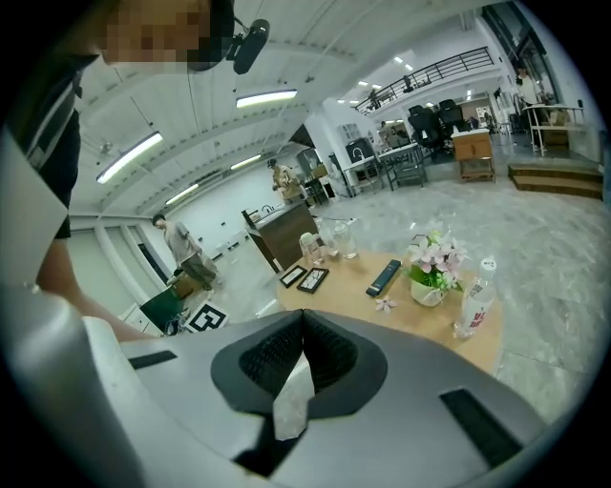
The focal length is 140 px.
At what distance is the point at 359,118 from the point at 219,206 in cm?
572.6

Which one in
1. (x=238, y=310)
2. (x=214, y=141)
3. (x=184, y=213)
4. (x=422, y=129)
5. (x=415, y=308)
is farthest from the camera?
(x=184, y=213)

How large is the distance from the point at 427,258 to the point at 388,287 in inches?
8.53

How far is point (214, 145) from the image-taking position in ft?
9.32

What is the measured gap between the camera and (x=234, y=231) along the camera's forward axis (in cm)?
499.8

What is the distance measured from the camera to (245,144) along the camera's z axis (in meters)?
3.73

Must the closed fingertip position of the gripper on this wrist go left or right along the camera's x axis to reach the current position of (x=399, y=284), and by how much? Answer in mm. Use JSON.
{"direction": "right", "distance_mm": 337}

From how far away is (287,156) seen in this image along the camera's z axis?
15.961 ft

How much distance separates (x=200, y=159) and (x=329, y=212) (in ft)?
12.24

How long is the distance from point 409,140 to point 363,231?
2709mm

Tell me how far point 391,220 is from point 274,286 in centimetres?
174.3

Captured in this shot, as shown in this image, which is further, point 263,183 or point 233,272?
point 263,183

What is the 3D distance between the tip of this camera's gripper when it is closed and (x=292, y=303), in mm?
579

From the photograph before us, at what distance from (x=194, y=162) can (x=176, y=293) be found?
11.250ft

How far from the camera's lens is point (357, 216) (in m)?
2.33

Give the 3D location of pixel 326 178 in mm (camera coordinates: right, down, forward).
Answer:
(566, -1667, 3675)

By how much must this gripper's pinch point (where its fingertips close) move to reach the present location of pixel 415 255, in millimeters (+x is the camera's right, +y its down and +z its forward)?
(285, -14, 206)

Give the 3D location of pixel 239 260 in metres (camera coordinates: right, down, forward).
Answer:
(-1.731, 0.524, 3.523)

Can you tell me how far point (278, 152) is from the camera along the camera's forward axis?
4.75 m

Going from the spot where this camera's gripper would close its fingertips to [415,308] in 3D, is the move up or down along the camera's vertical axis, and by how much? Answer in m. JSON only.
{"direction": "down", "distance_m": 0.149}

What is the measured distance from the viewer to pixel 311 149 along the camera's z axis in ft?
14.73

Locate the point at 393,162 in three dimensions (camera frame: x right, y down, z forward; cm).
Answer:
(185.7, -165.4, 255.1)

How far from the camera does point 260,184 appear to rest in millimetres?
4888

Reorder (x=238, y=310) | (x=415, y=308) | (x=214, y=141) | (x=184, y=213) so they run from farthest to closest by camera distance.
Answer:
(x=184, y=213), (x=214, y=141), (x=238, y=310), (x=415, y=308)

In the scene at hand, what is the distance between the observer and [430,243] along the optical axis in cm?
30.7

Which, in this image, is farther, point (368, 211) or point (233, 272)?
point (233, 272)

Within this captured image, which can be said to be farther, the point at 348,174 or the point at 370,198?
the point at 348,174
